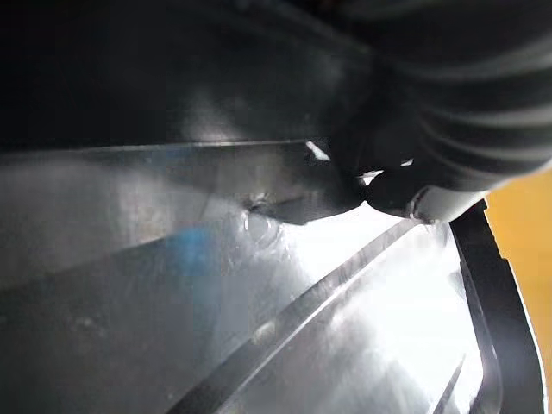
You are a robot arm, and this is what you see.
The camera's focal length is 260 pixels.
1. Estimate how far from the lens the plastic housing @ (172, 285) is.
The plastic housing @ (172, 285) sits about 6.0 centimeters away.
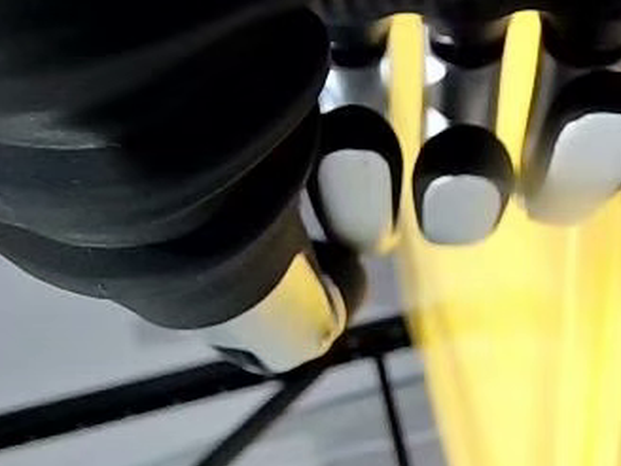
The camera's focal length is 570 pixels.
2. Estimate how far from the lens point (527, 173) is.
Point (527, 173) sits about 11.7 centimeters away.
